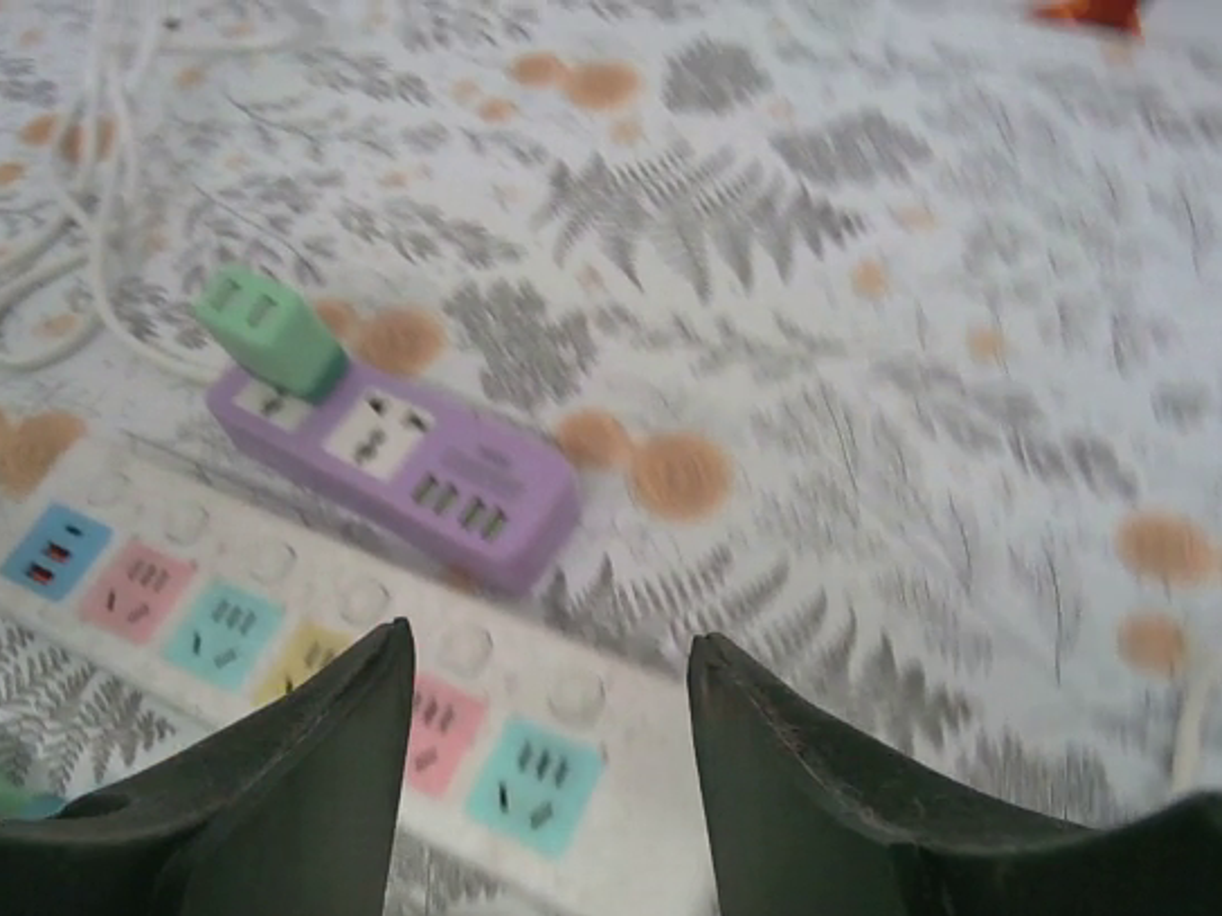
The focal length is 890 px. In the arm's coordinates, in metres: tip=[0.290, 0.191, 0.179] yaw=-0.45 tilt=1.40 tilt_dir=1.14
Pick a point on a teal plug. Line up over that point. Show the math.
Teal plug: pixel (257, 316)
Going straight down, the gripper lands at: (611, 829)
Error right in the image ≈ -0.121 m
Error up in the image ≈ 0.172 m
Image right, in the arm's axes = (cos(yaw), sin(yaw)) = (cos(-0.45), sin(-0.45)) = (0.900, -0.435)
Image up, in the arm's axes = (-sin(yaw), cos(yaw)) = (0.435, 0.900)
Move = error right · image right + error up · image up = -0.121 · (0.900, -0.435) + 0.172 · (0.435, 0.900) = (-0.034, 0.207) m
New position = tip + move = (0.290, 0.191) + (-0.034, 0.207) = (0.256, 0.398) m
Length of the move = √((-0.034)² + 0.207²) = 0.210 m
Lined up already (within 0.02 m)? 0.210 ≥ 0.02, so no
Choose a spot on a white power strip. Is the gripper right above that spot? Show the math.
White power strip: pixel (552, 759)
Going straight down, the gripper lands at: (611, 829)
Error right in the image ≈ -0.018 m
Error up in the image ≈ 0.021 m
Image right, in the arm's axes = (cos(yaw), sin(yaw)) = (cos(-0.45), sin(-0.45)) = (0.900, -0.435)
Image up, in the arm's axes = (-sin(yaw), cos(yaw)) = (0.435, 0.900)
Move = error right · image right + error up · image up = -0.018 · (0.900, -0.435) + 0.021 · (0.435, 0.900) = (-0.007, 0.027) m
New position = tip + move = (0.290, 0.191) + (-0.007, 0.027) = (0.283, 0.218) m
Length of the move = √((-0.007)² + 0.027²) = 0.028 m
Lined up (within 0.02 m)? 0.028 ≥ 0.02, so no
